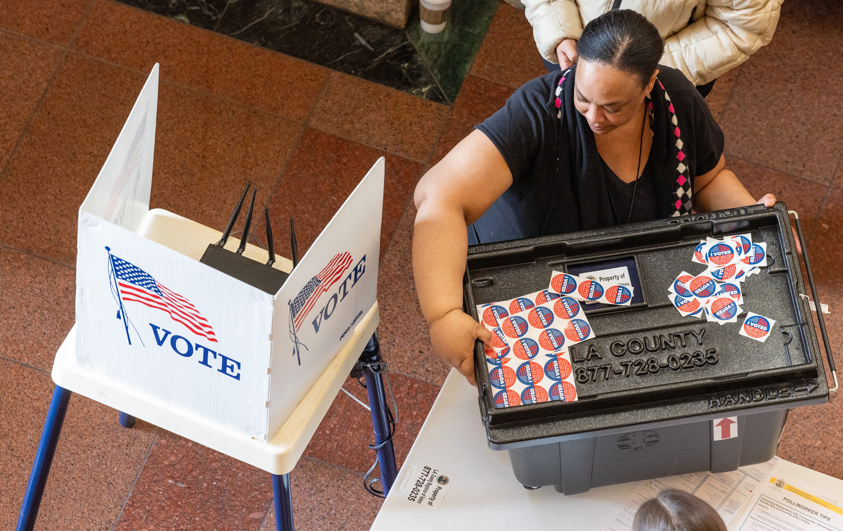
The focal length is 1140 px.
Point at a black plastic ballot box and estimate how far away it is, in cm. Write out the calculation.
Location: (661, 392)
Edge pixels: (479, 392), (813, 324)
Span in the image = √((813 - 479)² + (392 - 324)²) = 341 px
Actual span ≈ 62.2 cm
Distance from the camera = focal length × actual span / span in the image = 1140 × 62.2 / 341 = 207.9 cm
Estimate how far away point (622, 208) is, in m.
2.435
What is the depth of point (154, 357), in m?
1.967
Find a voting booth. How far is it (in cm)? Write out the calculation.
Location: (207, 305)
Edge pixels: (78, 244), (341, 345)
Span in the image = √((341 - 78)² + (345 - 244)²) = 282 px
Actual span ≈ 47.8 cm
Distance from the camera = focal length × actual span / span in the image = 1140 × 47.8 / 282 = 193.2 cm
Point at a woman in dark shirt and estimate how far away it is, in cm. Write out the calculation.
Location: (567, 167)
Edge pixels: (415, 273), (689, 83)
Span in the image = √((689 - 415)² + (273 - 83)²) = 333 px
Actual span ≈ 68.6 cm
Distance from the camera = focal length × actual span / span in the image = 1140 × 68.6 / 333 = 234.8 cm
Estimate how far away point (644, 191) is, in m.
2.444
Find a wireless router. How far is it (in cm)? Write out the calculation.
Location: (246, 264)
Edge pixels: (231, 214), (273, 294)
Span in the image = √((273 - 231)² + (294 - 214)²) = 90 px
Actual span ≈ 17.1 cm
Distance from the camera = focal length × actual span / span in the image = 1140 × 17.1 / 90 = 216.6 cm
